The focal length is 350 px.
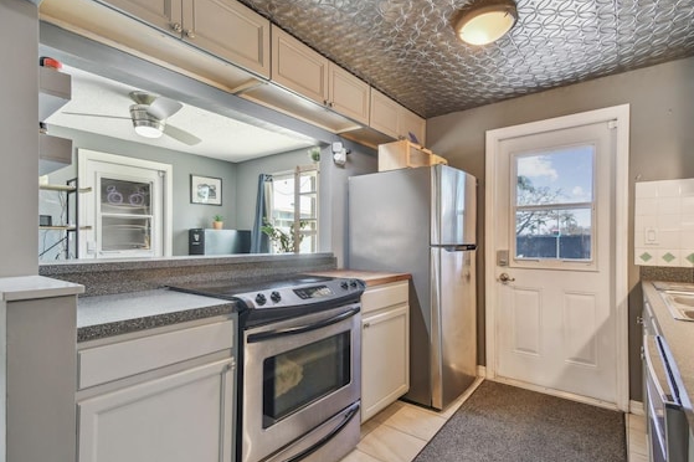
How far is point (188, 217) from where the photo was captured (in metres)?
4.79

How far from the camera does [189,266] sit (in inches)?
75.0

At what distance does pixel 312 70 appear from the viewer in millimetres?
2096

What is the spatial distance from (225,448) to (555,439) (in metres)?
1.83

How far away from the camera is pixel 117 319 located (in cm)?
109

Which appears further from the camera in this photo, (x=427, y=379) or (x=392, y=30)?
(x=427, y=379)

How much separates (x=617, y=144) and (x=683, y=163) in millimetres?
376

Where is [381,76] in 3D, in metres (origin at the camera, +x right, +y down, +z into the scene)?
(0.25, -1.09, 2.49)

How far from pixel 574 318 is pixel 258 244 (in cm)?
371

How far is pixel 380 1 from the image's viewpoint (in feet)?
5.71

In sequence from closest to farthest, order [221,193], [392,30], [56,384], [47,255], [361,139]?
[56,384], [392,30], [361,139], [47,255], [221,193]

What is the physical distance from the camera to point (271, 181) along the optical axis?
15.7 ft

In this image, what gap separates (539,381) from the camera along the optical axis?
105 inches

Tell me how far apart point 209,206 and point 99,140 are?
58.9 inches

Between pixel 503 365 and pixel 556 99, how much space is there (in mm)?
2135

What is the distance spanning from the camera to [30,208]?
1.16 meters

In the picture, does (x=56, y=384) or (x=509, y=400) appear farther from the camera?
(x=509, y=400)

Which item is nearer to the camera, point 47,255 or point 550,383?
point 550,383

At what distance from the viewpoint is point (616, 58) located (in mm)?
2223

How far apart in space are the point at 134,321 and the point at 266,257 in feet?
3.93

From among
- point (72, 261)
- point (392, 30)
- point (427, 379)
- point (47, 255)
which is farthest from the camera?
point (47, 255)

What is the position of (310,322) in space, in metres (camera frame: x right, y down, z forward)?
(-0.17, 0.43, 1.64)

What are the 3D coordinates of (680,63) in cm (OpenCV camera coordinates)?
(214, -107, 220)
